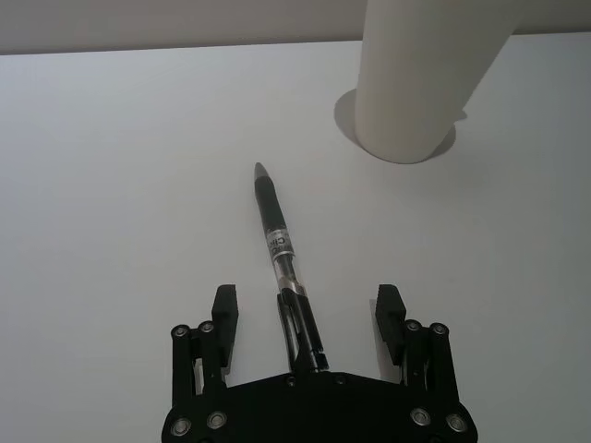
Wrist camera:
distance from camera to the point at (60, 261)	7 in
farther item, the point at (311, 324) vs the point at (293, 35)	the point at (293, 35)
which nearer the point at (576, 380) or the point at (49, 65)	the point at (576, 380)
the point at (92, 177) observed depth	9 in
the point at (60, 261) → the point at (215, 199) length	3 in
